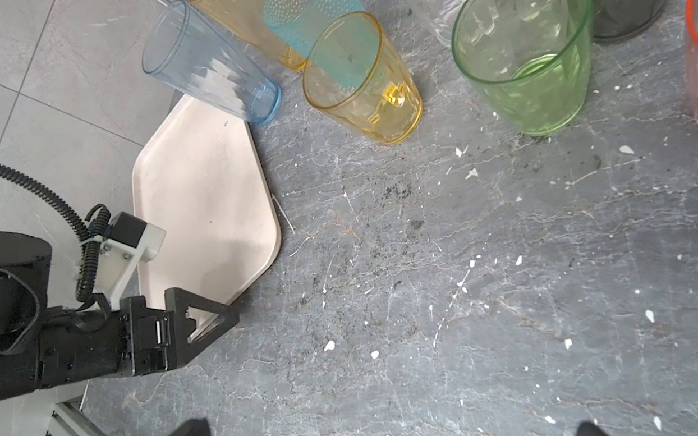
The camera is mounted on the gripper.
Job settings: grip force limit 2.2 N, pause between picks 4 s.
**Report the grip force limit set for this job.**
The grip force limit is 2.2 N.

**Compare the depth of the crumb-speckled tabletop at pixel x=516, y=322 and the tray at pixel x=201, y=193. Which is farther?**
The tray.

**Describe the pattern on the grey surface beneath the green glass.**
pale, marble-like veins

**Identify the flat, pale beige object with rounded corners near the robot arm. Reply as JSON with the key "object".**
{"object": "tray"}

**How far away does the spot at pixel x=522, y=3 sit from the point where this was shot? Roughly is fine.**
~25 cm.

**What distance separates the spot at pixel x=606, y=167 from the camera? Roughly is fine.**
~25 cm.

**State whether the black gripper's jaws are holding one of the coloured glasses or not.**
not holding a glass

